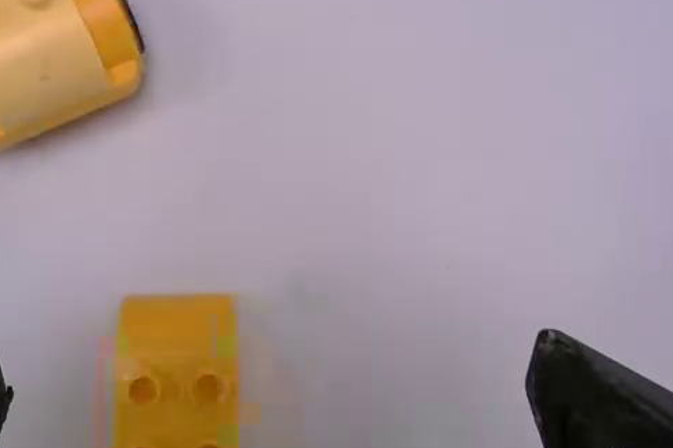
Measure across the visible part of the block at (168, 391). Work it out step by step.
True size ≈ 3.0 cm
Opposite edges: (112, 391), (238, 391)
Size in pixels = 238 - 112 = 126 px
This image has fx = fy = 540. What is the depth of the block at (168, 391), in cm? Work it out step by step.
Distance from the camera = focal length * true size / size in pixels = 540 * 3.0 / 126 = 12.9 cm
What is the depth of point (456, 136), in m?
0.185
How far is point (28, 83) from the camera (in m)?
0.138
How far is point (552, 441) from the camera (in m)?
0.087
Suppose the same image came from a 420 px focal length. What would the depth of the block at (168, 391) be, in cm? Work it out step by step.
Distance from the camera = focal length * true size / size in pixels = 420 * 3.0 / 126 = 10.0 cm
